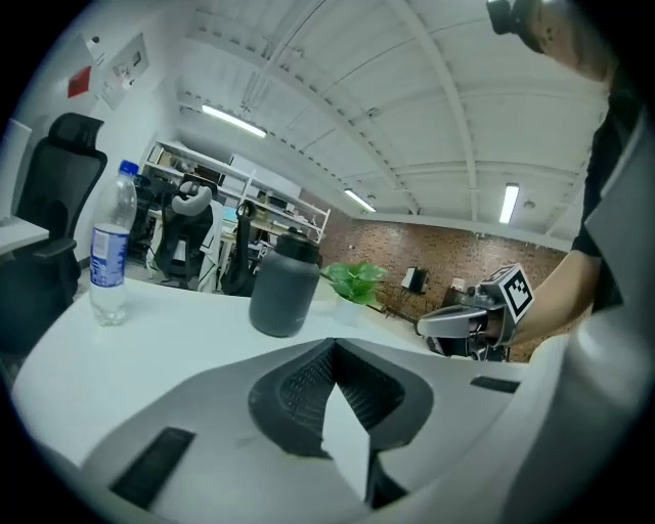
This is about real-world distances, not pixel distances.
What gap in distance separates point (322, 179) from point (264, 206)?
162.4cm

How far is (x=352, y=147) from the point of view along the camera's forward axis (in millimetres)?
2375

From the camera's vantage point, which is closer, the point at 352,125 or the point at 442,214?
the point at 352,125

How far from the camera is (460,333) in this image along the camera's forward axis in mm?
157

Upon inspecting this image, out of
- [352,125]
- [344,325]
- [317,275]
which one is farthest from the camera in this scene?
[352,125]

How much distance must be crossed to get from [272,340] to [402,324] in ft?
11.437

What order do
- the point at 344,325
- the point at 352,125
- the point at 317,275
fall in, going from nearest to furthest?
the point at 317,275
the point at 344,325
the point at 352,125

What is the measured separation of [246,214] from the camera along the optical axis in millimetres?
1214

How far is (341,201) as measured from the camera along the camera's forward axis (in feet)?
14.880

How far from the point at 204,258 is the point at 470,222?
484.0 cm

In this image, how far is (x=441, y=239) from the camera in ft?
11.039

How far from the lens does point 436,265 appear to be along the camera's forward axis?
3.293 m

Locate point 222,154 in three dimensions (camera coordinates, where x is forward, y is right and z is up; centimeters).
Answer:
(262.7, -238.5, 234.1)

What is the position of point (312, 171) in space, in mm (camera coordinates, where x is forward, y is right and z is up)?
(3366, -406, 2084)

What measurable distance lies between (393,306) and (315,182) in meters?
3.810

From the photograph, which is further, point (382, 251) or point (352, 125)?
point (382, 251)

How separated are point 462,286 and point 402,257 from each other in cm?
161.0

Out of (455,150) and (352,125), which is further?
(352,125)

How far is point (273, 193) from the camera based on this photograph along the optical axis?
3323 millimetres

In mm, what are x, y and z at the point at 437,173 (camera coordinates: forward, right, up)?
(2156, 1871, 1488)

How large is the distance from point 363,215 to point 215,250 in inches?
176.23

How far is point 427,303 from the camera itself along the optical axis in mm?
3155

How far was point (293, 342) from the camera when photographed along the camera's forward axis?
0.300 m
